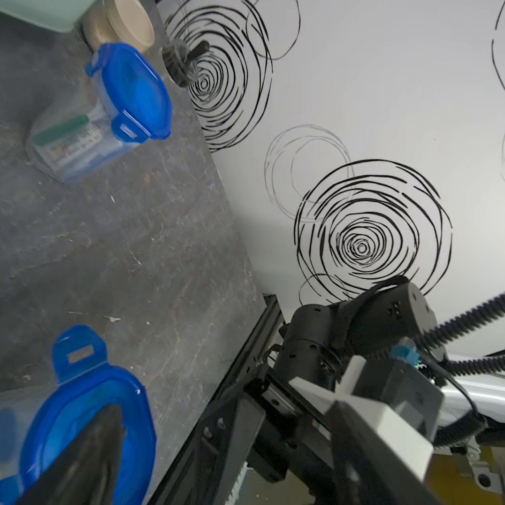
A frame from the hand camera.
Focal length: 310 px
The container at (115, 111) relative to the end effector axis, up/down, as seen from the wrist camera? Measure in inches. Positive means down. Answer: -2.1
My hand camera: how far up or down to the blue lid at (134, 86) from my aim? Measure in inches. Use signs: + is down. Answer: -2.8
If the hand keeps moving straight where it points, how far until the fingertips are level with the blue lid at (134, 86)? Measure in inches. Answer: 10.1
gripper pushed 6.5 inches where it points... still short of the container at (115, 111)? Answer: Yep.
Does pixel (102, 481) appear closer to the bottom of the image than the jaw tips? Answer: Yep.
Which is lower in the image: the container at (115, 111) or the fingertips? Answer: The fingertips.
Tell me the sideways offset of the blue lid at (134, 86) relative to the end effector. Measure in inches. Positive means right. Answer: -3.3
